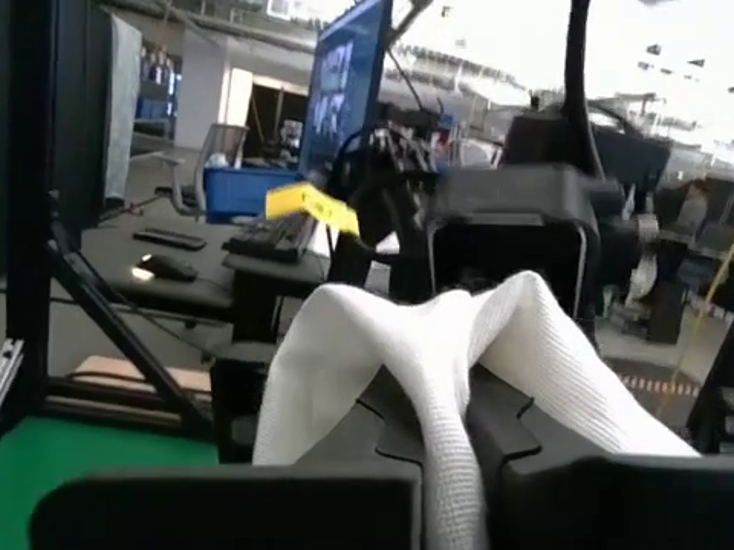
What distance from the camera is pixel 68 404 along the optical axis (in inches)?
27.11

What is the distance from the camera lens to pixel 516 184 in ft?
0.544

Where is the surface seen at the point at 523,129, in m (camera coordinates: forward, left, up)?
(0.214, -0.068, 0.064)

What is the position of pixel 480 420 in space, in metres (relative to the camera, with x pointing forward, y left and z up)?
(0.070, -0.016, -0.021)

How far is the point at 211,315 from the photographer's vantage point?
104.8 centimetres

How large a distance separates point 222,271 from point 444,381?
3.980 ft

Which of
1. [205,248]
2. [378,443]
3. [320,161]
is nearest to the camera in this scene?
[378,443]

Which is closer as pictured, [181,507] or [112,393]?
[181,507]

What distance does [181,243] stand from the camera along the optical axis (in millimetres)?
1328

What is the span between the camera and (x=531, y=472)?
0.180ft

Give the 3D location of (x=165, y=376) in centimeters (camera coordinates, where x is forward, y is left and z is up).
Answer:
(66.2, 26.8, -13.6)

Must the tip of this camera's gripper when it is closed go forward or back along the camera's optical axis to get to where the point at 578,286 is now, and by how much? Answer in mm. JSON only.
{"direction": "forward", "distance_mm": 49}

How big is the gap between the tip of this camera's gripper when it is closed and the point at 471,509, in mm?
45

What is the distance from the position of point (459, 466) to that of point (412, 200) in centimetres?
35.9

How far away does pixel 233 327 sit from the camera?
1047 millimetres

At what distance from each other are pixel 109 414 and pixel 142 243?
67.5 centimetres

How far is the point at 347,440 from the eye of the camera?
6.3 cm

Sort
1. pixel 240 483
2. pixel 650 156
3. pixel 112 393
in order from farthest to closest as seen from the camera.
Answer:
pixel 112 393, pixel 650 156, pixel 240 483

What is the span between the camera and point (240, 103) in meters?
4.894

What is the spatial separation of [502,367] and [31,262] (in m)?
0.658

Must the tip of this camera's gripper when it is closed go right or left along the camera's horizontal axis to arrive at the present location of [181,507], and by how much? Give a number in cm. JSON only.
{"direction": "left", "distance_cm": 2.6}

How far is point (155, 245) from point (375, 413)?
1342mm

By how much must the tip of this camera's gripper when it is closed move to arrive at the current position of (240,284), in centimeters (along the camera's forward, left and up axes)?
(84.9, 25.6, 0.0)

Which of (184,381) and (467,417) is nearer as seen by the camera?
(467,417)

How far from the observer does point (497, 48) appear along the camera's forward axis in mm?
4612

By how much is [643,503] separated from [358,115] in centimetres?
92.6

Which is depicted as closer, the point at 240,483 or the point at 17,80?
the point at 240,483
